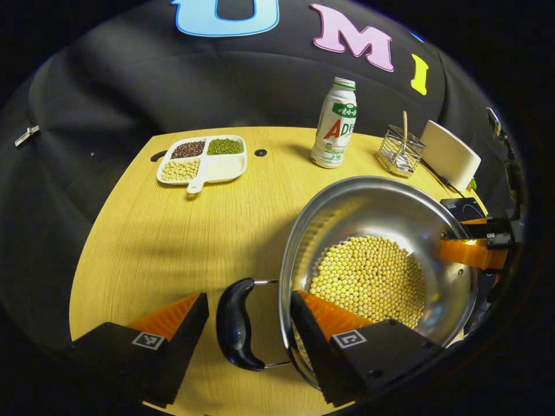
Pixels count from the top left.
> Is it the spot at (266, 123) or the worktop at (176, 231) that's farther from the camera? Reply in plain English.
Probably the spot at (266, 123).
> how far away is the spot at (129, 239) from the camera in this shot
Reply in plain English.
It's roughly 190 millimetres from the lens.
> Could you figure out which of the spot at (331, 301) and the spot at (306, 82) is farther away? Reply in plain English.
The spot at (306, 82), it's more distant.
